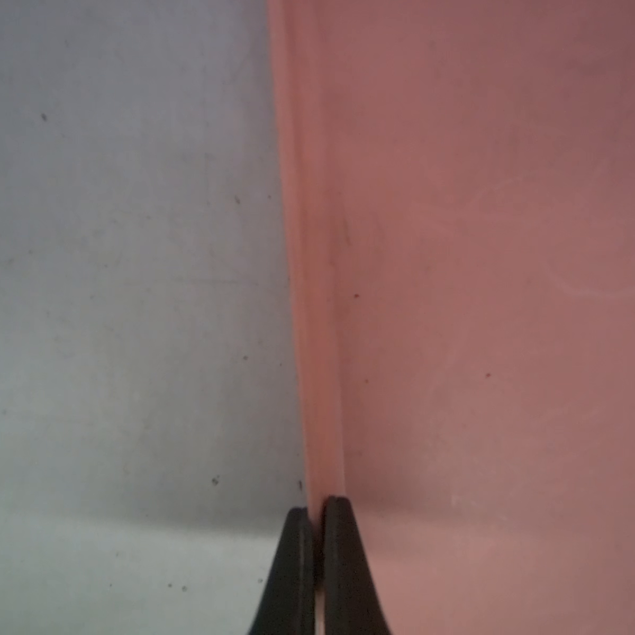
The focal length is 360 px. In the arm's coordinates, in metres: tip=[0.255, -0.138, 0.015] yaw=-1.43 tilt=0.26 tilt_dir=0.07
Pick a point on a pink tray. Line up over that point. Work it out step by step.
Pink tray: at (318, 328)
Where the gripper would land: (291, 502)
Error right in the image ≈ 0.007 m
Error up in the image ≈ 0.048 m
Image right, in the arm's axes = (cos(yaw), sin(yaw)) = (cos(-1.43), sin(-1.43)) = (0.140, -0.990)
Image up, in the arm's axes = (-sin(yaw), cos(yaw)) = (0.990, 0.140)
Move = error right · image right + error up · image up = 0.007 · (0.140, -0.990) + 0.048 · (0.990, 0.140) = (0.049, 0.000) m
Target = tip + move = (0.255, -0.138) + (0.049, 0.000) = (0.304, -0.138) m
Length of the move = √(0.049² + 0.000²) = 0.049 m
Already lined up (within 0.02 m)? 0.049 ≥ 0.02, so no
